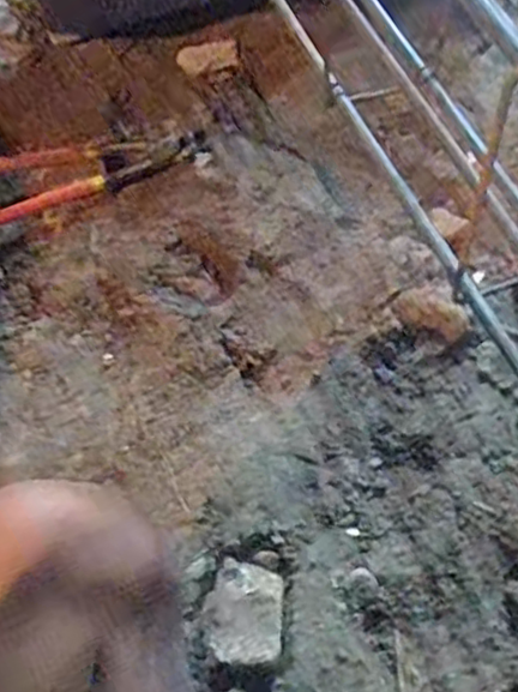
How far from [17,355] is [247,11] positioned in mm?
504

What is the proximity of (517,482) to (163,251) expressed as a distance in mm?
409

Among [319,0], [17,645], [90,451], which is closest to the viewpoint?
[17,645]

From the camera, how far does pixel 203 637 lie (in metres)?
0.592

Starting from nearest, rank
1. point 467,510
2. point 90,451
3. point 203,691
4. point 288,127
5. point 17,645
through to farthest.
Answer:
point 17,645, point 203,691, point 467,510, point 90,451, point 288,127

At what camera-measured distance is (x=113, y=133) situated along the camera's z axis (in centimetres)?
84.8

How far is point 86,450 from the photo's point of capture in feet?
2.315

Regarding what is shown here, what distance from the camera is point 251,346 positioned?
0.744 meters

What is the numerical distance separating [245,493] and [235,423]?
0.224 ft

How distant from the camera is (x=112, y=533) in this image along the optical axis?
0.413 m

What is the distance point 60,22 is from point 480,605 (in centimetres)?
78.2

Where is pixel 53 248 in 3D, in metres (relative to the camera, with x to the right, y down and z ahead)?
(-0.209, -0.099, 0.826)

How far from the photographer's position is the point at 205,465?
26.66 inches

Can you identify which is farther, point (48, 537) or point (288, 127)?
point (288, 127)

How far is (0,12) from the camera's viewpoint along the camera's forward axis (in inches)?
36.86

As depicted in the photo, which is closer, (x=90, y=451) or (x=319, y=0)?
(x=90, y=451)

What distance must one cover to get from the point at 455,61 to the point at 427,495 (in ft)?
1.666

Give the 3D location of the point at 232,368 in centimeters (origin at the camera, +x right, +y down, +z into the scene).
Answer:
(-2.4, 2.1, 73.2)

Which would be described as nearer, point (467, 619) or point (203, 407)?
point (467, 619)

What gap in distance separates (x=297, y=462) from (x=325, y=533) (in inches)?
2.62

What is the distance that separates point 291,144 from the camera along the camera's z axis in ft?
2.882

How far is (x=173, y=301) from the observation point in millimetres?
769

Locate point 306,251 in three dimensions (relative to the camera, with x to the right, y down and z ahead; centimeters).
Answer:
(4.8, -9.4, 78.5)
